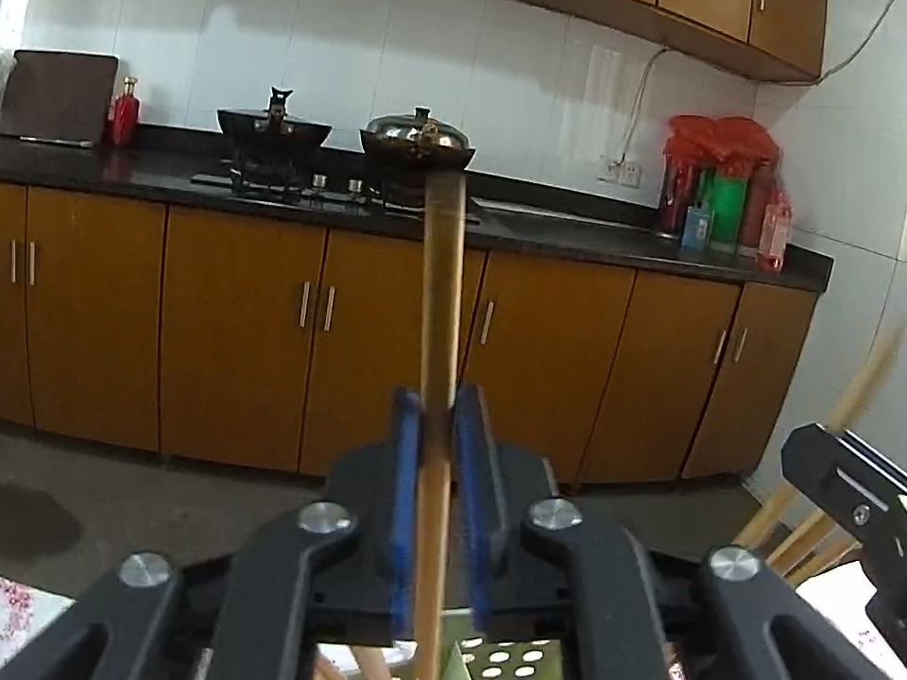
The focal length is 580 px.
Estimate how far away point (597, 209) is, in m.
2.017
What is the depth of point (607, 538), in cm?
7.1
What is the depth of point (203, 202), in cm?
123.9
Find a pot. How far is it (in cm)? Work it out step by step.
Location: (409, 143)
Endpoints: (361, 138), (467, 138)
Size in the image = 467 - 361 = 106 px
True size ≈ 28.6 cm
Distance = focal length · true size / size in the image = 580 · 28.6 / 106 = 156.5 cm
